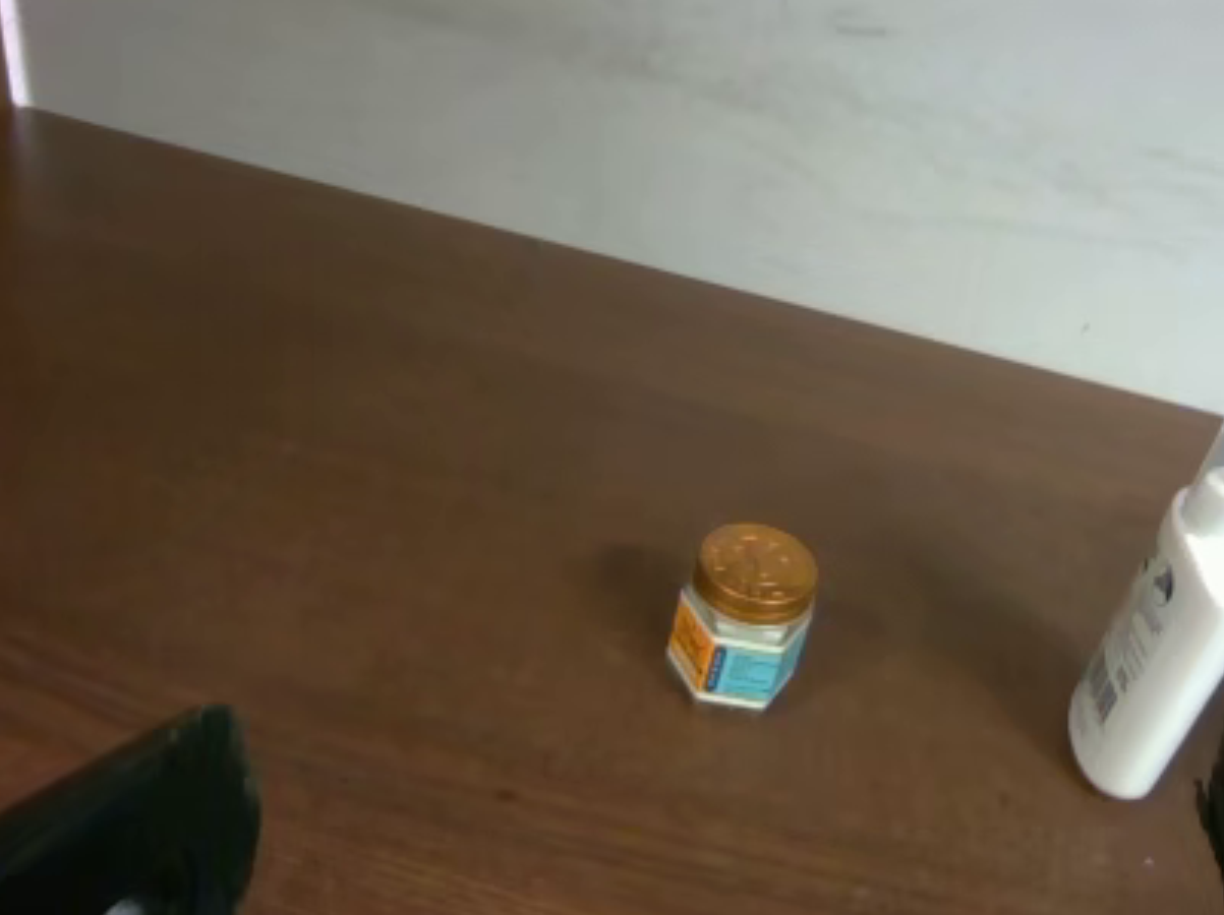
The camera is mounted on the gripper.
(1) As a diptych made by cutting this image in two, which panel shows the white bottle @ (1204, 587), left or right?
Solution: right
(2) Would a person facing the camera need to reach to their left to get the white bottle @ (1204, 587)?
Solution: yes
